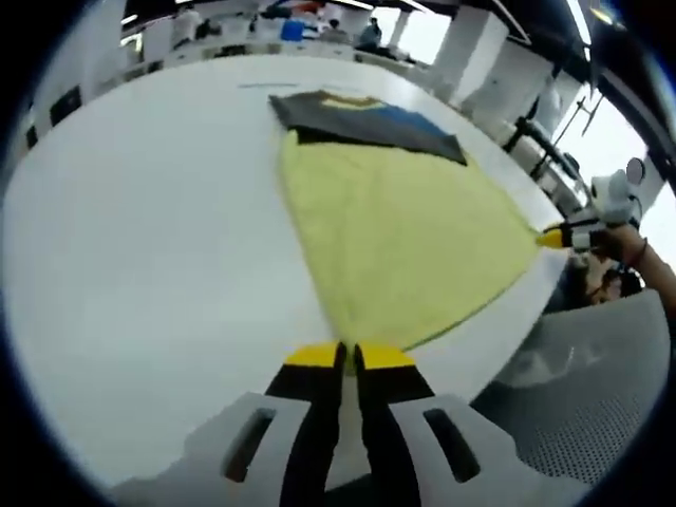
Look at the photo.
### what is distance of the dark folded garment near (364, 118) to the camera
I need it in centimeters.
30.4 cm

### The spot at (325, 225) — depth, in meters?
0.164 m

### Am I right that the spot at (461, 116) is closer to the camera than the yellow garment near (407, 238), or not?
No

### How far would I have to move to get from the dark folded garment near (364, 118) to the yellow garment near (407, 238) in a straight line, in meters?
0.230 m

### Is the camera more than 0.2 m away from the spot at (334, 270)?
No

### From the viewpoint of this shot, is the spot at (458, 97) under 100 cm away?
No

